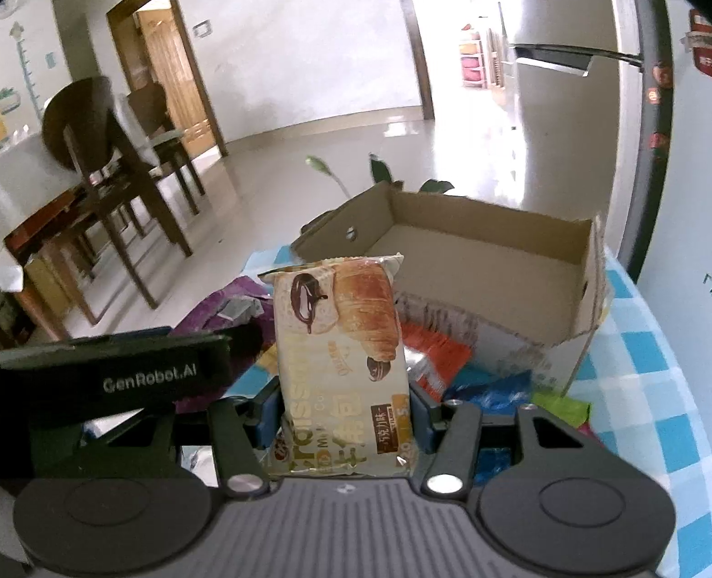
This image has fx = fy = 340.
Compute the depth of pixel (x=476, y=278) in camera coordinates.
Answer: 365 mm
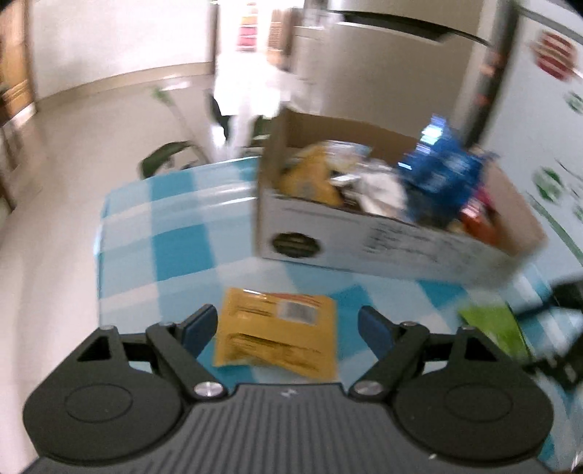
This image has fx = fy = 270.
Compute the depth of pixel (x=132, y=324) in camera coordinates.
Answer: 180 mm
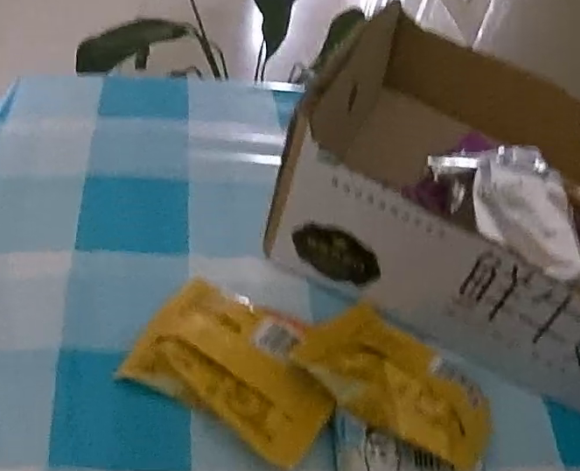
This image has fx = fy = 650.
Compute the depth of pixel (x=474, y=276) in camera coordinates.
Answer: 262 mm
